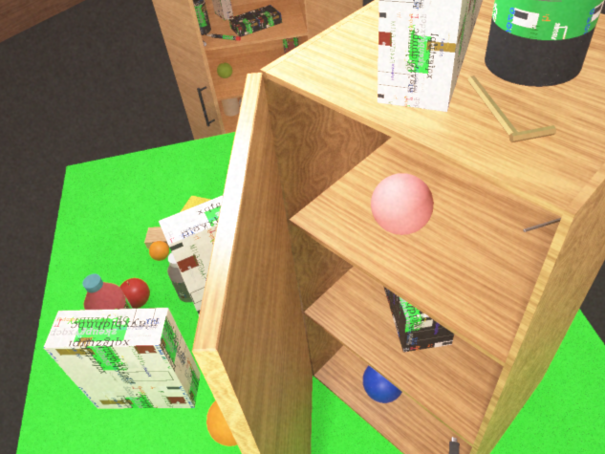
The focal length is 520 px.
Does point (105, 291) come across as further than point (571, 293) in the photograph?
Yes

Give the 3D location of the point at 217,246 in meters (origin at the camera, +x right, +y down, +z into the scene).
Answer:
(-0.054, 0.012, 0.332)

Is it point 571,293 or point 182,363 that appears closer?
point 571,293

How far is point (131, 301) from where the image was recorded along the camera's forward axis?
100.2 cm

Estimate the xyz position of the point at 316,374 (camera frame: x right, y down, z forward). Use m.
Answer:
(0.024, 0.253, 0.905)

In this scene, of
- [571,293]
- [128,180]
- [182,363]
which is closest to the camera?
[571,293]

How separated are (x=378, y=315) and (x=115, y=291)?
461mm

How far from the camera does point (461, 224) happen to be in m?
0.58

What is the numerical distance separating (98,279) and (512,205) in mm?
652

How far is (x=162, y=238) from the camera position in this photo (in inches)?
44.42

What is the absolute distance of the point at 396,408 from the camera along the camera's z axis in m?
0.85

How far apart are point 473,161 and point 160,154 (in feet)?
3.70

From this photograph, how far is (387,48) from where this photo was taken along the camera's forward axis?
381 millimetres

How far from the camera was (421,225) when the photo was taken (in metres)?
0.55

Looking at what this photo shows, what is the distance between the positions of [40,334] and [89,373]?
28.3 centimetres

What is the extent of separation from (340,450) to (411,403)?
13.6 cm

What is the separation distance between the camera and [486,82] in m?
0.42

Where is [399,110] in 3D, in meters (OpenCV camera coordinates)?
(0.077, -0.092, 0.410)

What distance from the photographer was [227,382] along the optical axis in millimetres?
311

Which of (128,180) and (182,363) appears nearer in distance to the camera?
(182,363)

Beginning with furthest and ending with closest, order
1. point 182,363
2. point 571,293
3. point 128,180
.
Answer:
point 128,180
point 182,363
point 571,293

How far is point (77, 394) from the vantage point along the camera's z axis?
3.038 ft

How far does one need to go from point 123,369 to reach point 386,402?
0.41m
